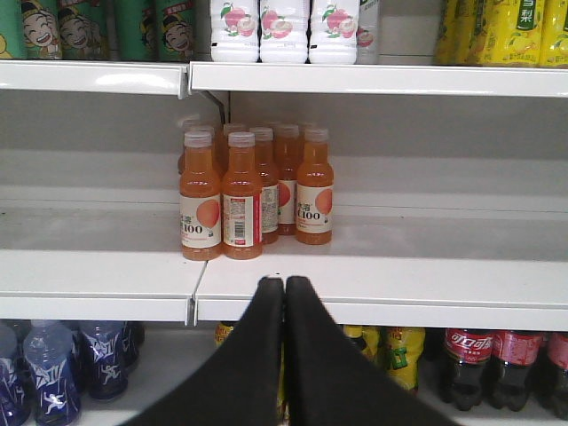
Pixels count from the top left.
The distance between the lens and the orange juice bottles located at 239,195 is 66 cm.
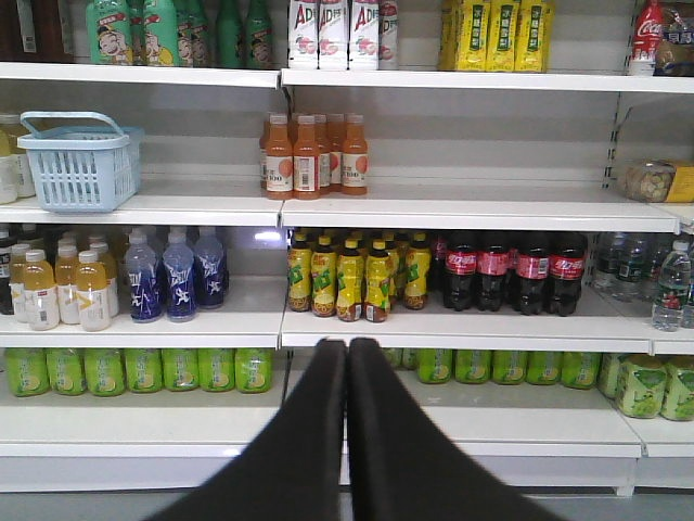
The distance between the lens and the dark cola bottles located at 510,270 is 140 cm.
